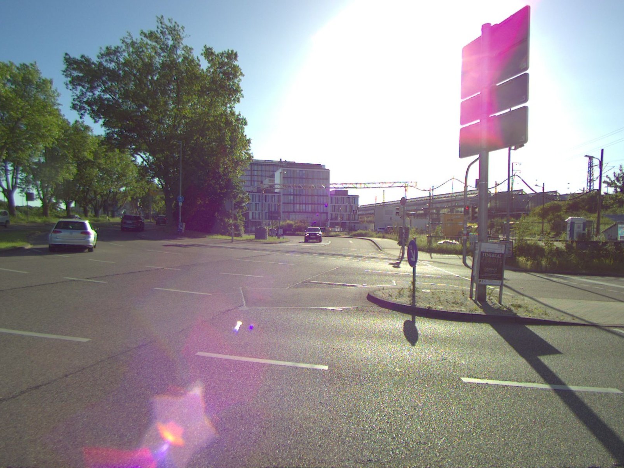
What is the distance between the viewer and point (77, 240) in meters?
16.1

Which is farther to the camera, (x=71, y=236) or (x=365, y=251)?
(x=365, y=251)

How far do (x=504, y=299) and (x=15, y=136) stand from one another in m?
59.2

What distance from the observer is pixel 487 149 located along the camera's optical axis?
8.54m

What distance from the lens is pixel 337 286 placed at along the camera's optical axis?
33.3 ft

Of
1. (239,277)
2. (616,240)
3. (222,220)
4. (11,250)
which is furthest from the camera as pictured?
(222,220)

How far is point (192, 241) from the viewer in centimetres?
2831

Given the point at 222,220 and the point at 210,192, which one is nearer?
the point at 210,192

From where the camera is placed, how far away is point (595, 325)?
6.79 metres

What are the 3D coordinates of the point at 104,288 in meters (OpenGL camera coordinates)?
(-4.32, -1.10, -7.86)

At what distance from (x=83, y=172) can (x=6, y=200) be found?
18.2m

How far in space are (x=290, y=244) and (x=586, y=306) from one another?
74.5 ft

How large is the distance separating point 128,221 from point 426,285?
37448mm

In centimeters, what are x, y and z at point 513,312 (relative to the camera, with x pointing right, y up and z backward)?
(376, -141, -727)

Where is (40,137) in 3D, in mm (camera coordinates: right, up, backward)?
(-36169, 12404, -50287)

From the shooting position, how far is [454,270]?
16.1 m

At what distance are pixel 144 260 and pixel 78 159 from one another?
71.5 m

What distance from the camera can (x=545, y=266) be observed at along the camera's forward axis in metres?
19.4

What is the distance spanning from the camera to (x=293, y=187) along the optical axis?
39.2 m

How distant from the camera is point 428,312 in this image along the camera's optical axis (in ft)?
24.0

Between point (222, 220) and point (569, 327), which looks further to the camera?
point (222, 220)

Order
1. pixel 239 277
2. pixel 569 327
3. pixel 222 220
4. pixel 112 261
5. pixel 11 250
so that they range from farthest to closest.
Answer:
1. pixel 222 220
2. pixel 11 250
3. pixel 112 261
4. pixel 239 277
5. pixel 569 327

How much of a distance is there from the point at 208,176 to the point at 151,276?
34.8 metres
